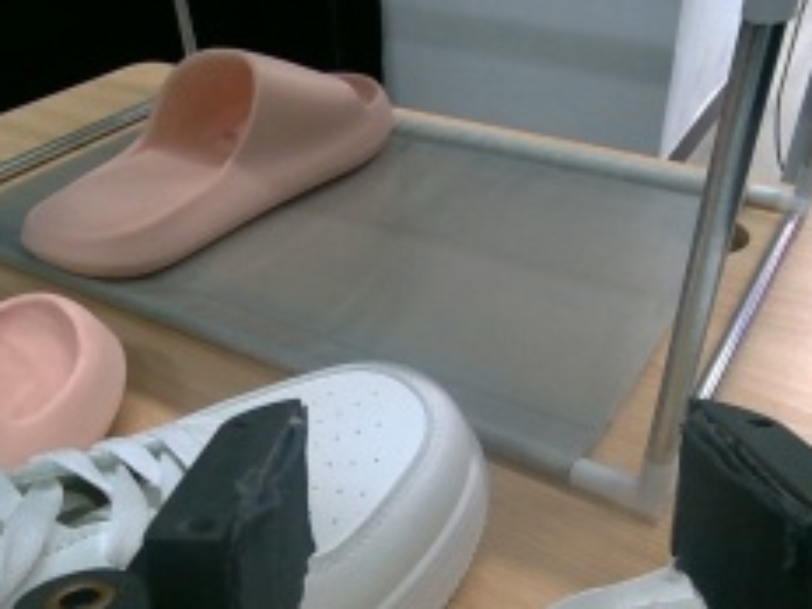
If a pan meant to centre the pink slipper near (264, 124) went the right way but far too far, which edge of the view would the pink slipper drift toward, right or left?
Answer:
right
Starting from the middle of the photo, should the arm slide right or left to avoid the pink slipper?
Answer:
right
